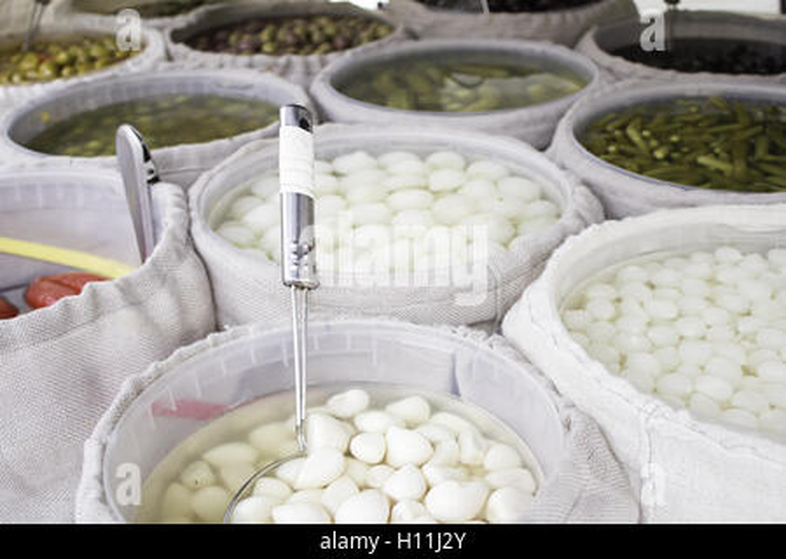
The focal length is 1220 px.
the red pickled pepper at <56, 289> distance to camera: 93.3 cm
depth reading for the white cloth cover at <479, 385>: 80.1 cm
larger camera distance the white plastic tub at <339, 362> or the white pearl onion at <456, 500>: the white plastic tub
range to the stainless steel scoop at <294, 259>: 73.4 cm
